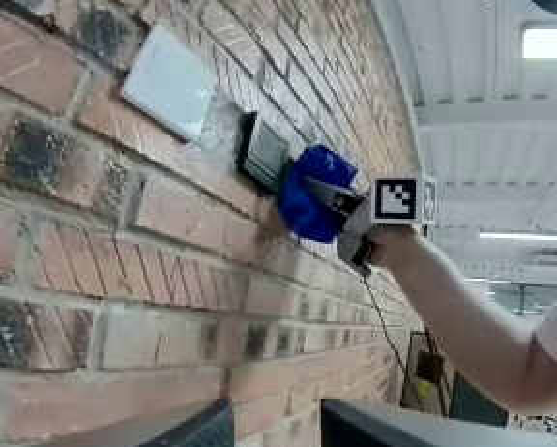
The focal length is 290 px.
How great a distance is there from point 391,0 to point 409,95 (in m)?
0.560

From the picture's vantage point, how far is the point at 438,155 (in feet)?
9.000

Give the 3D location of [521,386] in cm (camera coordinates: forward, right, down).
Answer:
(27.4, 31.0, 19.4)

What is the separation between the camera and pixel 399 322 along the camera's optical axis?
146.8 cm

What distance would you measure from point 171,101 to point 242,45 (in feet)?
0.561

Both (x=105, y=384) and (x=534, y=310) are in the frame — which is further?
(x=534, y=310)

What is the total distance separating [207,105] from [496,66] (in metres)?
2.197

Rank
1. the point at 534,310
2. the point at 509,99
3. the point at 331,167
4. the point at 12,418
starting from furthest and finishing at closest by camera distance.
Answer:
the point at 534,310
the point at 509,99
the point at 331,167
the point at 12,418

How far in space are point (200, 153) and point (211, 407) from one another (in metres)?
0.263

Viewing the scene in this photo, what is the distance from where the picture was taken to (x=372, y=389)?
1053 millimetres

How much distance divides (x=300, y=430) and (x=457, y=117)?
2.358m

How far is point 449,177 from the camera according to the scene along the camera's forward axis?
121.40 inches

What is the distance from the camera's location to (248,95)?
1.243ft

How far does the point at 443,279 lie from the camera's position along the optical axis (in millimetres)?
356

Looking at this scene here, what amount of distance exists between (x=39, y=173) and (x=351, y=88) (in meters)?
0.752

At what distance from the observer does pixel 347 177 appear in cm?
44.8

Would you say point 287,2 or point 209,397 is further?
point 287,2

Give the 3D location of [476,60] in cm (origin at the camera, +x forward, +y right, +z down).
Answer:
(161.5, 128.5, -108.5)

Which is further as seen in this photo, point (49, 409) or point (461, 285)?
point (461, 285)

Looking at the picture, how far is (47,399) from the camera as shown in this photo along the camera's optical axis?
159 mm

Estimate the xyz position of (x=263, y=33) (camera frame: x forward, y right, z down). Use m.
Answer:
(0.411, -0.020, -0.290)

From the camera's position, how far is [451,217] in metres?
3.708

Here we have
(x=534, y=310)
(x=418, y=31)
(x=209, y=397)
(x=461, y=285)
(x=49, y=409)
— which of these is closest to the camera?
(x=49, y=409)
